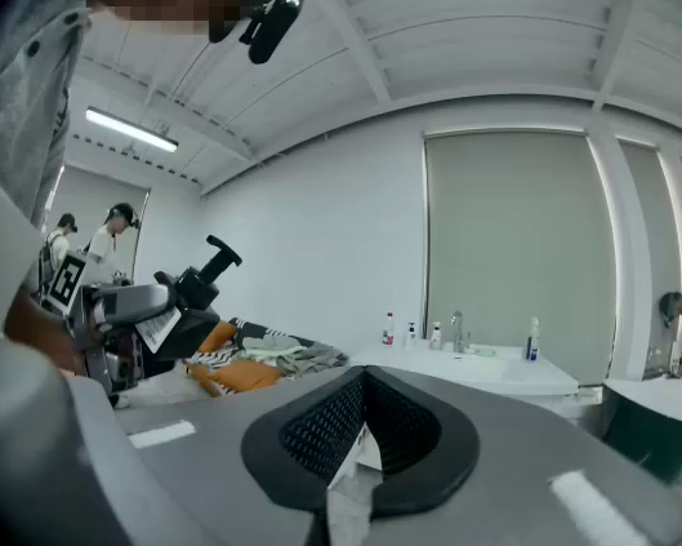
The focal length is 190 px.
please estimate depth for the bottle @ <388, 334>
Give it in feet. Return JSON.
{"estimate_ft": 3.7}
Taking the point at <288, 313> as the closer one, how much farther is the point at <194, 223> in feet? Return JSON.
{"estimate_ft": 4.9}
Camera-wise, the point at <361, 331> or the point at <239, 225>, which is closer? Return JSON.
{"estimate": "point at <361, 331>"}
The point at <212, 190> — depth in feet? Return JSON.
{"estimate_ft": 11.0}
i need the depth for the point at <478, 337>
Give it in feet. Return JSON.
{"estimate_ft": 3.7}
